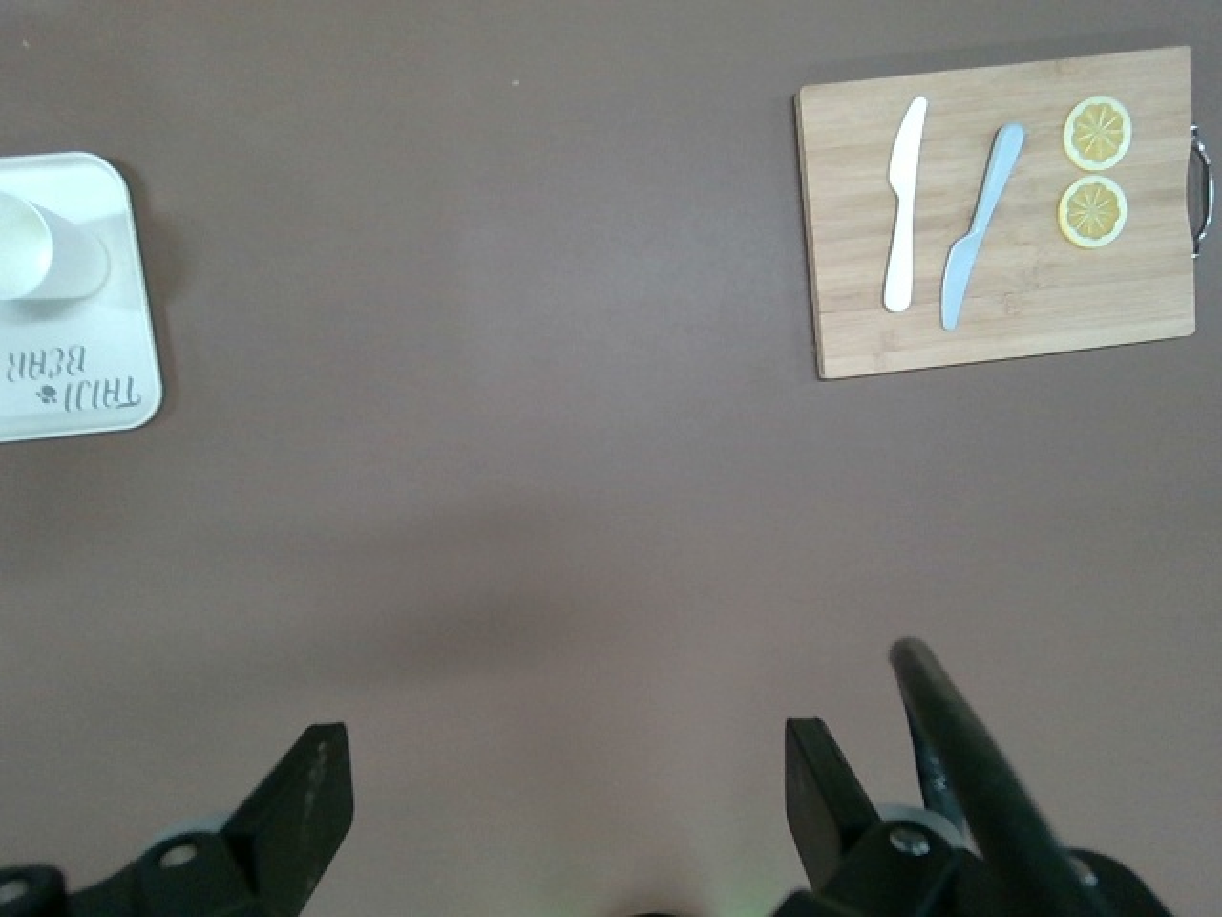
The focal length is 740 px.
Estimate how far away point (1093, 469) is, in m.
0.65
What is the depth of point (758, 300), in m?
0.62
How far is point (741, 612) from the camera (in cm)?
65.4
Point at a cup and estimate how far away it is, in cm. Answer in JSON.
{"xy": [52, 258], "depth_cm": 54.8}
